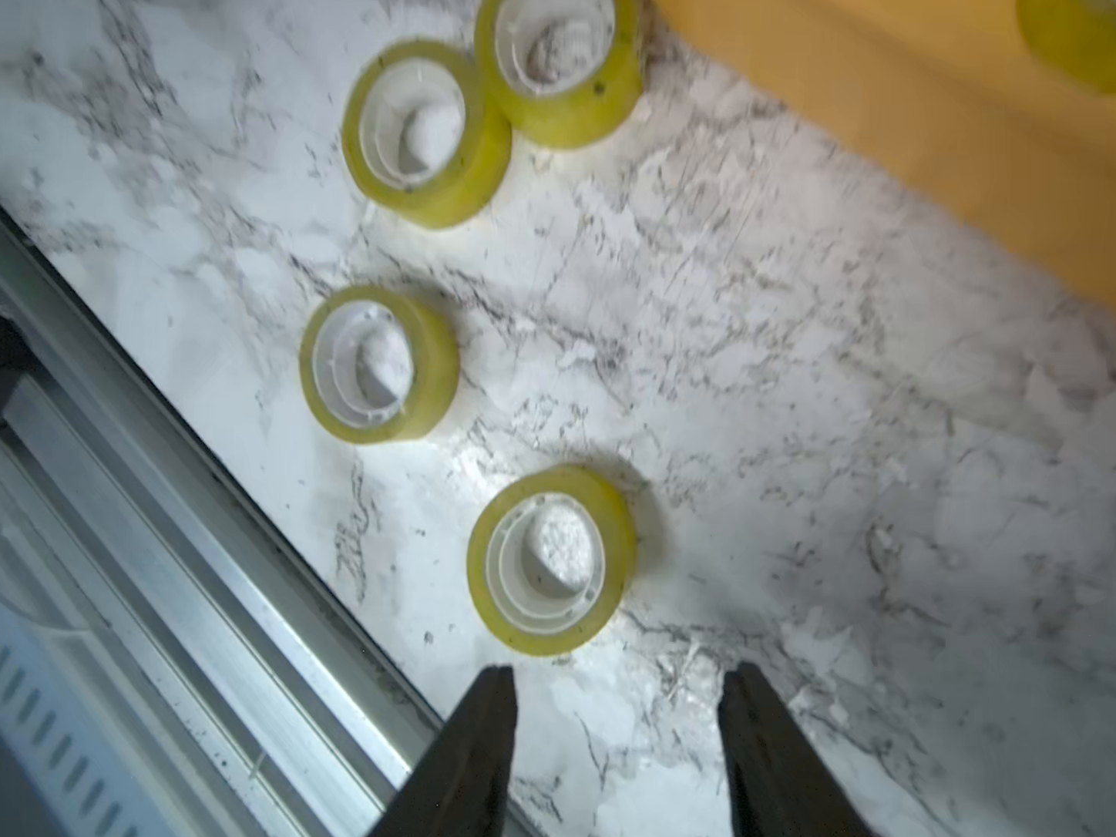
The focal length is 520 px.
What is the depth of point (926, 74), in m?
0.14
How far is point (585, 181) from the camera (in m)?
0.16
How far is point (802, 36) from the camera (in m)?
0.15
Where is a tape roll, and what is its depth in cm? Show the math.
Location: (556, 16)
Opposite edges: (475, 52), (640, 52)
Apparent size = 640 - 475 = 165 px
Actual size ~ 4.9 cm
Distance = focal length * actual size / apparent size = 520 * 4.9 / 165 = 15.4 cm
